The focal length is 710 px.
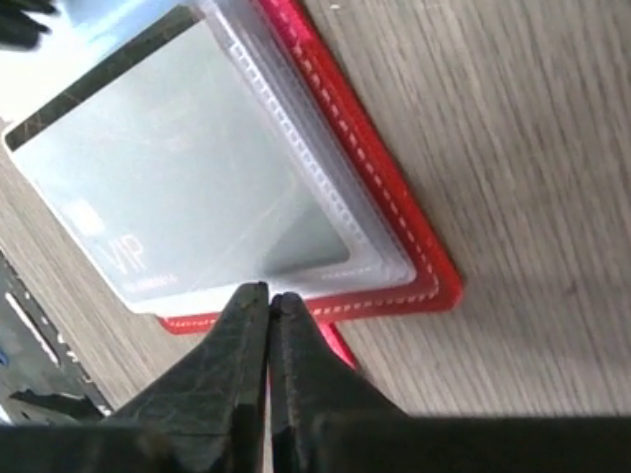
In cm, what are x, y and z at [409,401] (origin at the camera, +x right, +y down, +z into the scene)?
(2.2, 3.9, 17.1)

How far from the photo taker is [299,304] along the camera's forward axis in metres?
0.132

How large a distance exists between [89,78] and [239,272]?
5.1 cm

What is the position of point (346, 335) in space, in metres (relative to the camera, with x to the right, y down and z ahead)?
(0.007, 0.023, 0.168)

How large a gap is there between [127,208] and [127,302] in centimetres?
3.7

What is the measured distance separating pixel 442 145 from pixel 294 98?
0.026m

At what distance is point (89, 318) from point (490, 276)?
0.523 ft

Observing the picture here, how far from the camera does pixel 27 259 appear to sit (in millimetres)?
244

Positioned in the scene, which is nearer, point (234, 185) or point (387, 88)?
point (387, 88)

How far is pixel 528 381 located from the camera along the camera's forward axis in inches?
5.70

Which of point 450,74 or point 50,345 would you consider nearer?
point 450,74

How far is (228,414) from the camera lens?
0.270 ft

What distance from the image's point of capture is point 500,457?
3.4 cm

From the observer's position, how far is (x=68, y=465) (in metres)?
0.033

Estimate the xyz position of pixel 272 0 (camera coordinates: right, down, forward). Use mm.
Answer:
(-7, -39, 117)

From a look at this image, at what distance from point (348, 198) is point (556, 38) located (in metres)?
0.046

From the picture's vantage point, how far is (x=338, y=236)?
13.5cm

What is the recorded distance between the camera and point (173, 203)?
151 millimetres

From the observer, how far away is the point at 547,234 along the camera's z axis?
0.395ft

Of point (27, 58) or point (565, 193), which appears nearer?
point (565, 193)

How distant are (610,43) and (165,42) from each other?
7.2 centimetres

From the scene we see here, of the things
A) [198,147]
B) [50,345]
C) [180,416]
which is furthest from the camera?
[50,345]

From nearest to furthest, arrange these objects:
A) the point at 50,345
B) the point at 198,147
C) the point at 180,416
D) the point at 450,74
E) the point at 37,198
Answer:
the point at 180,416 < the point at 450,74 < the point at 198,147 < the point at 37,198 < the point at 50,345
